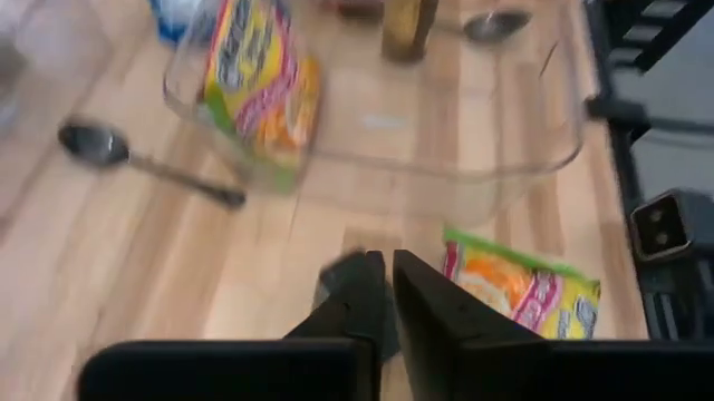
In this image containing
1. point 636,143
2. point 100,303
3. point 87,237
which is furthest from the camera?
point 636,143

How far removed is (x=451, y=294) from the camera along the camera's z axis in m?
0.07

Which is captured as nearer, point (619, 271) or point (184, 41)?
point (619, 271)

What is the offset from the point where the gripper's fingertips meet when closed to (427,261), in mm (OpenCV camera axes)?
(44, 26, 176)

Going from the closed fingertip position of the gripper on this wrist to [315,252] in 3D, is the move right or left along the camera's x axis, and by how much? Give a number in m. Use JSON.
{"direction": "left", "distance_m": 0.045}

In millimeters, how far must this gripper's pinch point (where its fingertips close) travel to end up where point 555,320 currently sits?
177

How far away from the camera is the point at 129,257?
0.28 m

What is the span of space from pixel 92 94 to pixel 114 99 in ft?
0.08

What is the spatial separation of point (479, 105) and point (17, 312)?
0.42 metres

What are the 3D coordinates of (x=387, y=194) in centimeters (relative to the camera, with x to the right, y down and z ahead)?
(2.4, -0.8, 31.0)

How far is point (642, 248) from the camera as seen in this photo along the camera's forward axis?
28.0cm

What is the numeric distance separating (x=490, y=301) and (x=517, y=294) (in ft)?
0.06

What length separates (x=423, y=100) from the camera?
356 mm

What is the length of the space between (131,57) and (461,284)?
39.0 centimetres

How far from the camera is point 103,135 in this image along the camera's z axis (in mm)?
307

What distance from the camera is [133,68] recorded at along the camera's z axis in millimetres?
364

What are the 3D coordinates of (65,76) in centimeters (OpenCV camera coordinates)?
(-29.3, -12.8, 35.6)

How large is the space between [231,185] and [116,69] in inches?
7.46

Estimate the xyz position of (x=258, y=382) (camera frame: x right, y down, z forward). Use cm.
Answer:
(-1.0, 1.8, 3.6)

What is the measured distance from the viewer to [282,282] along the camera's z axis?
0.28 m

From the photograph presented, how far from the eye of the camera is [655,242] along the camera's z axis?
0.882ft

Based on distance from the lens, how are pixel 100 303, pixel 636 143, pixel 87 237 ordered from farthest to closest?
pixel 636 143, pixel 87 237, pixel 100 303

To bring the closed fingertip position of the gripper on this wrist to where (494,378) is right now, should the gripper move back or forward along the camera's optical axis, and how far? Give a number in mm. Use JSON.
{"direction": "back", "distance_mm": 64}

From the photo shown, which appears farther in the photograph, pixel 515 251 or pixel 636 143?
pixel 636 143

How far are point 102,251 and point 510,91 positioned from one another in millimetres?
395

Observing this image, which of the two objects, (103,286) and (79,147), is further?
(79,147)

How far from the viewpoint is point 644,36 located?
0.56 meters
